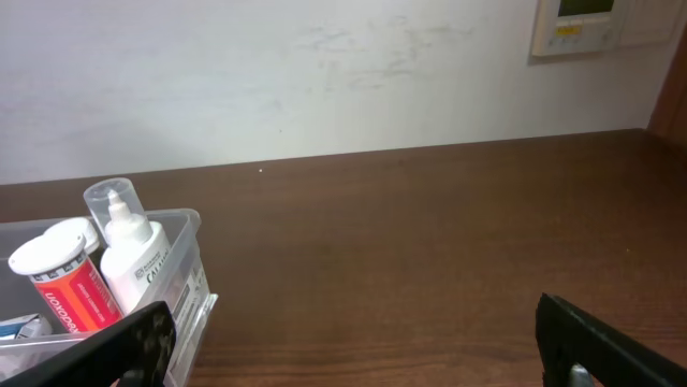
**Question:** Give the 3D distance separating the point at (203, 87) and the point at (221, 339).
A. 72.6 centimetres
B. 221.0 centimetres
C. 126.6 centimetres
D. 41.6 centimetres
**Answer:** D

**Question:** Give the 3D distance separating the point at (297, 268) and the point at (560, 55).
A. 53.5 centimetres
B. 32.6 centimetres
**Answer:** A

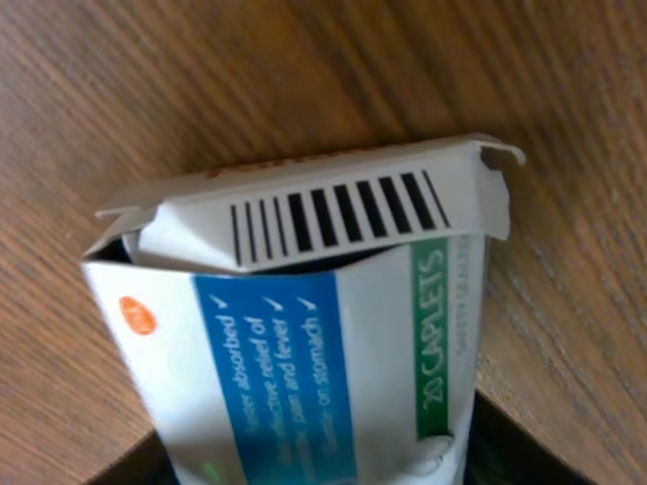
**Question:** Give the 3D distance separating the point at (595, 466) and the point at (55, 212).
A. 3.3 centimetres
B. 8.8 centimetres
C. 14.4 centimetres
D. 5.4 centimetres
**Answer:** C

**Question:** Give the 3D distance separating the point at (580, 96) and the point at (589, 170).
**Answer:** 1.4 centimetres

